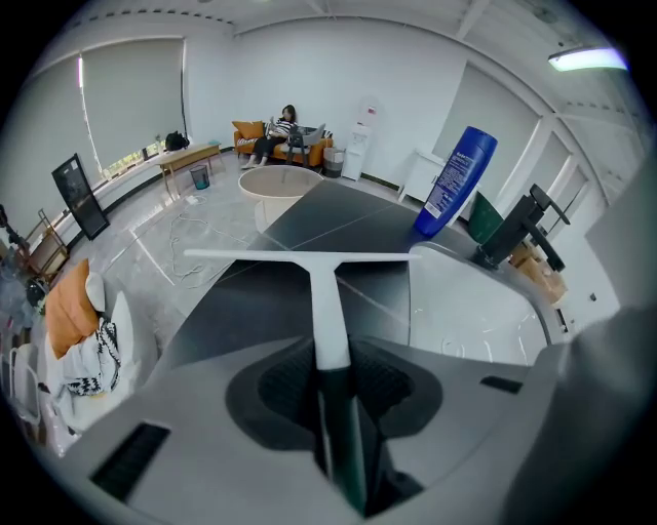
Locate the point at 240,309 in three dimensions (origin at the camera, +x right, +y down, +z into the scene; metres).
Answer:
(-0.076, 0.041, 0.120)

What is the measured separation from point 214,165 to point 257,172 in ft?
6.123

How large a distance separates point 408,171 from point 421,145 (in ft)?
1.565

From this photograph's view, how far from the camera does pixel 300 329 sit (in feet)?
0.390

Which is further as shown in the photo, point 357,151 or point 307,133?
point 357,151

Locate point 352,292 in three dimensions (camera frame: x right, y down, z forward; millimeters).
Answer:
(23, 31, 152)

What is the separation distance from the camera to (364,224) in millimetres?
231

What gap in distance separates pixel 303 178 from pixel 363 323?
4.474ft

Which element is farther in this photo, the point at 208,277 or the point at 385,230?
the point at 208,277

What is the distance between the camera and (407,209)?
286mm

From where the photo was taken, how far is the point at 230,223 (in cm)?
121.2

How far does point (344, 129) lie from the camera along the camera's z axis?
6.739 feet

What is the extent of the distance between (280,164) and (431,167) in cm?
223.0

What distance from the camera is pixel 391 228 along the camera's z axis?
23.8cm

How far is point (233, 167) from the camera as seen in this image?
2.014 meters

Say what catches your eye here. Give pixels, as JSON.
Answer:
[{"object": "white-and-dark handle", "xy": [332, 337]}, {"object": "blade", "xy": [299, 256]}]

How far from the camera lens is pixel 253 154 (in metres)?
1.966
